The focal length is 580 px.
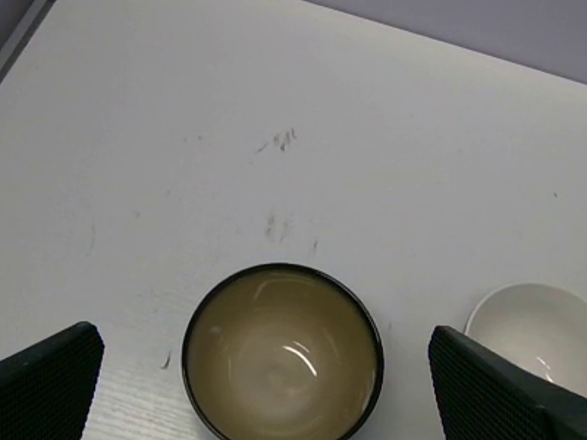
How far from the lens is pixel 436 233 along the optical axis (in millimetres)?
478

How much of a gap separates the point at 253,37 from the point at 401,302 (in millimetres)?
292

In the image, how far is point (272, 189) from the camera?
480 mm

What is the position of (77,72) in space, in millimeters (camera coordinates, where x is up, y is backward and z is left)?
(131, -518, 193)

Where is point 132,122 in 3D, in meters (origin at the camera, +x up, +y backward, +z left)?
(0.083, -0.498, 0.138)

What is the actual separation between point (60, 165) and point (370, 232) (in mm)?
258

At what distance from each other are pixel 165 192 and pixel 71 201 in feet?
0.24

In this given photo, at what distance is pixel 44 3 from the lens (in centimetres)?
57.9

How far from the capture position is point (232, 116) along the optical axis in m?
0.51

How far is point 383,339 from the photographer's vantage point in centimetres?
42.7

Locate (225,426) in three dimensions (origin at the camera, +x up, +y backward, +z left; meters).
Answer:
(-0.125, -0.339, 0.041)

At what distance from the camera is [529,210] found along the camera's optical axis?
501 mm

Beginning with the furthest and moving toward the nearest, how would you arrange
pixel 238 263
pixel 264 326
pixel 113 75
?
pixel 113 75 > pixel 238 263 > pixel 264 326

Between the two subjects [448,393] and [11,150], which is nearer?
[448,393]

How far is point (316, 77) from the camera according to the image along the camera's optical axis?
54.7 centimetres

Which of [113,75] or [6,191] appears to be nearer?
[6,191]

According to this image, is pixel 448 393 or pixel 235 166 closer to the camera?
pixel 448 393

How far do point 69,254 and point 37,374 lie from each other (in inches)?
13.43

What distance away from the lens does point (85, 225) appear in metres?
0.45

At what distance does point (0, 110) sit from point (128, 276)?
0.19 metres

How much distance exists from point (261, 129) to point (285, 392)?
0.767 ft

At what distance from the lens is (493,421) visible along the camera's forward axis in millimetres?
101

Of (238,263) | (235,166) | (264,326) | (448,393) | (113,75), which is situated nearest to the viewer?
(448,393)
